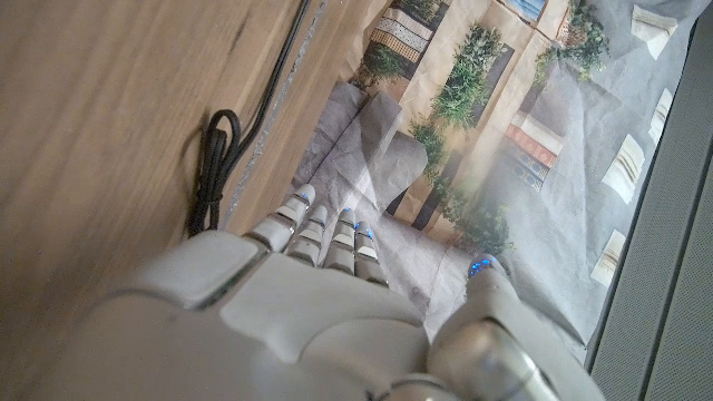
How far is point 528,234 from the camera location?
1.988ft

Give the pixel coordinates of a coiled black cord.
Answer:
(214, 167)

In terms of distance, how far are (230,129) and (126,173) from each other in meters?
0.09

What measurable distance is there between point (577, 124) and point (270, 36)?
745mm

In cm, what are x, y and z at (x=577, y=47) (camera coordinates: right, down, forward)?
(54.5, -37.6, 62.3)

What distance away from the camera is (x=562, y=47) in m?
0.62

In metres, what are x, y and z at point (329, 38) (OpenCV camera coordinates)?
(-0.049, -0.242, 0.380)

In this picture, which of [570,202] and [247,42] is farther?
[570,202]

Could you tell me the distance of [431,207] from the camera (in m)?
0.59

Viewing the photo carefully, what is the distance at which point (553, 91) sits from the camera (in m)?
0.61

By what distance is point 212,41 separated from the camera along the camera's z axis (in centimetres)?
14.9

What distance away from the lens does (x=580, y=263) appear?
24.77 inches

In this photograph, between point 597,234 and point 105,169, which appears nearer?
point 105,169

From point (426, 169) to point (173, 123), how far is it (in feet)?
1.64

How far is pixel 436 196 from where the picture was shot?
1.901 ft

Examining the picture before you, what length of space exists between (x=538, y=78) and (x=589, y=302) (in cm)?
53.7

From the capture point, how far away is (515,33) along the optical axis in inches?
23.72

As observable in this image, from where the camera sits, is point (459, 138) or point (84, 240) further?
point (459, 138)
